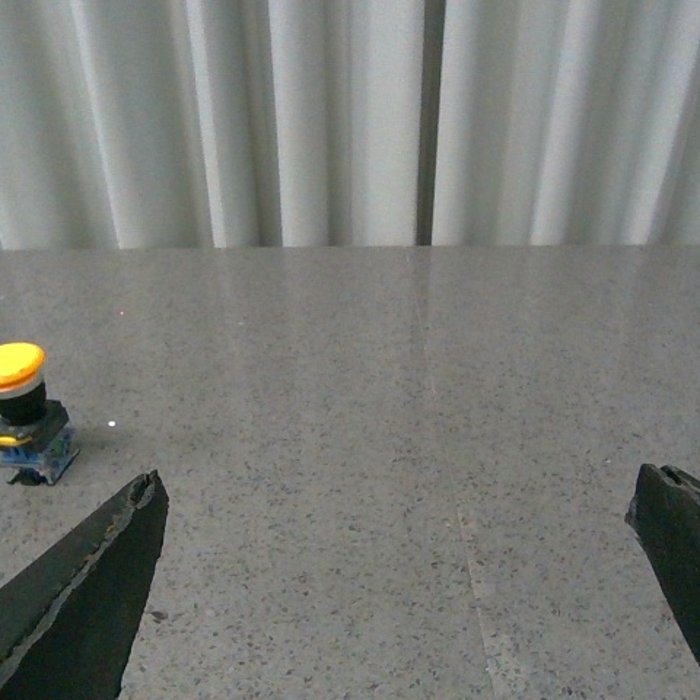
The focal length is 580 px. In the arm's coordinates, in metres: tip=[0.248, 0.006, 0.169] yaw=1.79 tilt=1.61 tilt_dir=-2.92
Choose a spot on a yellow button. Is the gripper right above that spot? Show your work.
Yellow button: at (16, 413)
Spot straight below the gripper: below the image
Error right in the image ~ -0.188 m
Error up in the image ~ 0.186 m
Image right, in the arm's axes = (cos(yaw), sin(yaw)) = (cos(1.79), sin(1.79)) = (-0.217, 0.976)
Image up, in the arm's axes = (-sin(yaw), cos(yaw)) = (-0.976, -0.217)
Move = error right * image right + error up * image up = -0.188 * (-0.217, 0.976) + 0.186 * (-0.976, -0.217) = (-0.141, -0.224) m
Target = tip + move = (0.248, 0.006) + (-0.141, -0.224) = (0.107, -0.218) m
Length of the move = sqrt((-0.141)**2 + (-0.224)**2) = 0.265 m
Lined up (within 0.02 m)? 0.265 >= 0.02, so no
